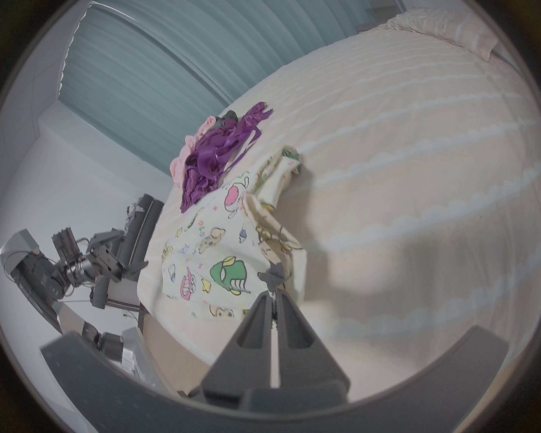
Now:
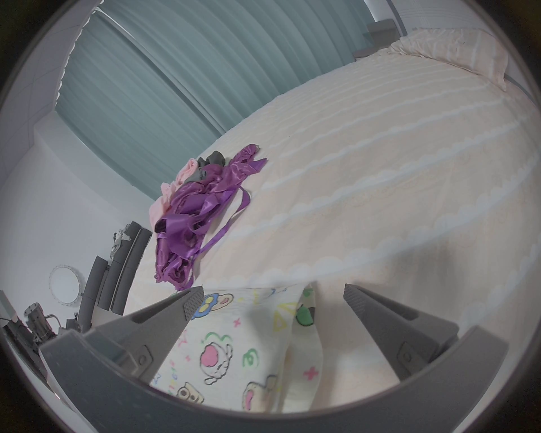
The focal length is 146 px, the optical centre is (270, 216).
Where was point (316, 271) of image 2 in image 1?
[302, 149]
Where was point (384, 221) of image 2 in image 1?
[342, 121]
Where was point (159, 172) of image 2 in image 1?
[169, 145]
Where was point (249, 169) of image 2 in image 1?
[260, 116]
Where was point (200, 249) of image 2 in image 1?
[223, 171]
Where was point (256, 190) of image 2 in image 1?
[265, 127]
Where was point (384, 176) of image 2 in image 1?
[347, 103]
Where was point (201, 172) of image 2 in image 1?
[221, 122]
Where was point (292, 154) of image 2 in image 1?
[291, 103]
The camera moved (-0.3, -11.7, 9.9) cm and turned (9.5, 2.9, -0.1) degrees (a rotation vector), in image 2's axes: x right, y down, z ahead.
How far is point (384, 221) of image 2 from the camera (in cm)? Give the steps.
Match in image 1: (342, 121)
Lens distortion: too large to triangulate
Estimated depth ≈ 11.2 cm
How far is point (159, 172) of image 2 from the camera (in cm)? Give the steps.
Match in image 1: (169, 145)
Lens distortion: too large to triangulate
Estimated depth ≈ 153.5 cm
